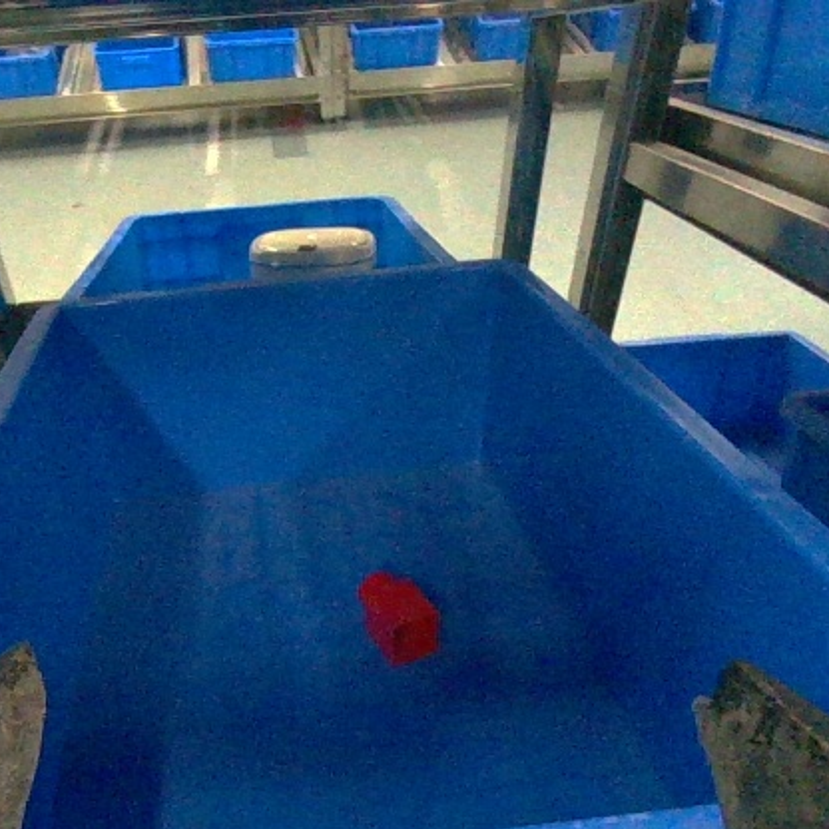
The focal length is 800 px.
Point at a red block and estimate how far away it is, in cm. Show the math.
Pixel: (401, 614)
Opposite edges: (372, 574), (426, 656)
Span in the image = sqrt((426 - 372)^2 + (656 - 574)^2) = 98 px
True span: about 6.2 cm
Depth = focal length * true span / span in the image = 800 * 6.2 / 98 = 50.6 cm
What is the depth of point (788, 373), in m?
1.260
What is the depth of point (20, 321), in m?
1.032
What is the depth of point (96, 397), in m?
0.600
